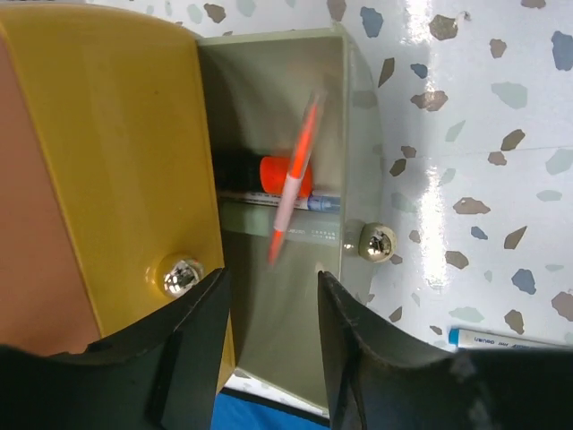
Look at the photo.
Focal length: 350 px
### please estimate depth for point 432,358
6.2 centimetres from the camera.

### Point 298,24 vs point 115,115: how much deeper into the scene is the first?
Close to 9.6 centimetres.

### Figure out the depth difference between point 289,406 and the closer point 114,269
Just about 24.3 centimetres.

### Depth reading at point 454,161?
About 21.7 centimetres from the camera.

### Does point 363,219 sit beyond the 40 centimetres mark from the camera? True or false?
False

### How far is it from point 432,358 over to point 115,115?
13.6 centimetres

